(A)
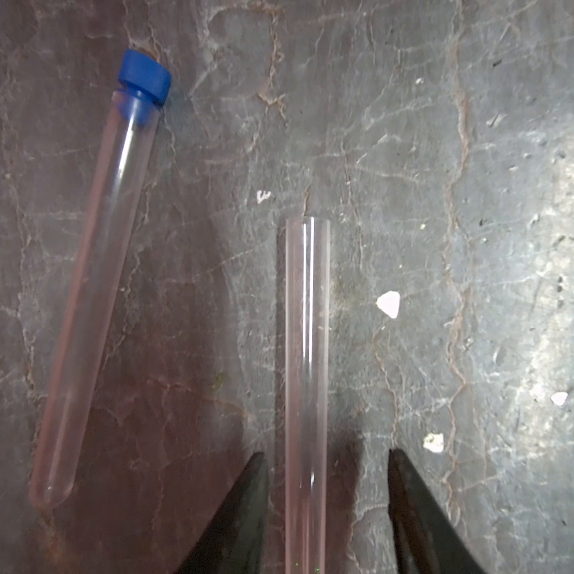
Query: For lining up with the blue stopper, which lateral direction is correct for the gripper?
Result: left
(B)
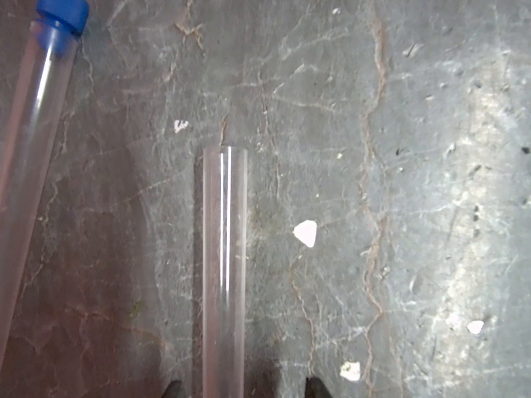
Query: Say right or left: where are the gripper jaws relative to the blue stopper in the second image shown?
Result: right
